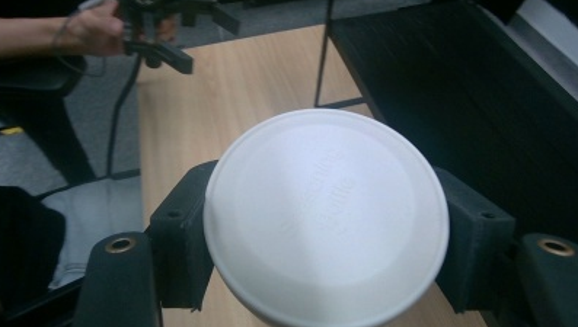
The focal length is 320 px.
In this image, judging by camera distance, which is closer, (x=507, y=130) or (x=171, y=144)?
(x=507, y=130)

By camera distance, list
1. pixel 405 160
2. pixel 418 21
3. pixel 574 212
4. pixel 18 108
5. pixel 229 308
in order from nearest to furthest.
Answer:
pixel 405 160 → pixel 574 212 → pixel 229 308 → pixel 418 21 → pixel 18 108

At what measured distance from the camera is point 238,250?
3.28 inches

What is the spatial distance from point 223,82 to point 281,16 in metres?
1.259

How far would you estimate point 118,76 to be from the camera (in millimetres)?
1481

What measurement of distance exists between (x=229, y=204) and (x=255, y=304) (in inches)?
1.11

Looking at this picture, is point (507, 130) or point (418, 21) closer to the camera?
point (507, 130)

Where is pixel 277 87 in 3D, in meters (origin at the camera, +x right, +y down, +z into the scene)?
(-0.023, -0.148, 0.619)

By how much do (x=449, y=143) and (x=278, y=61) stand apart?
1.366 feet

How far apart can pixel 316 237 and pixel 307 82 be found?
574mm

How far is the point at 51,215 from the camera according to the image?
0.509 meters

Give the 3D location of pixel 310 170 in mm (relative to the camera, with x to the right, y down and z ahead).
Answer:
(7, 2, 96)

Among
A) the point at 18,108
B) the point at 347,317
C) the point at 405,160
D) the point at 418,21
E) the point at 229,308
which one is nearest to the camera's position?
the point at 347,317

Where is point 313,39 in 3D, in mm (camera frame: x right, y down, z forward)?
(55, -273, 697)

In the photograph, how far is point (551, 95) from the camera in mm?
390

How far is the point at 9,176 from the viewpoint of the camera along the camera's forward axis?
1207 mm

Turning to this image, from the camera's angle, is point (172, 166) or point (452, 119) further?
point (172, 166)

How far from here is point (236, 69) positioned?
25.44 inches

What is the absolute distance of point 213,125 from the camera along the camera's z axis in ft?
1.863

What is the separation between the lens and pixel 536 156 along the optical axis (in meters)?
0.341

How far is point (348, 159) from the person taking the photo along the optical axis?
0.323 feet

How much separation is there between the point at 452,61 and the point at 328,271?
1.381 ft

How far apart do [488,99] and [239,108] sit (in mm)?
394
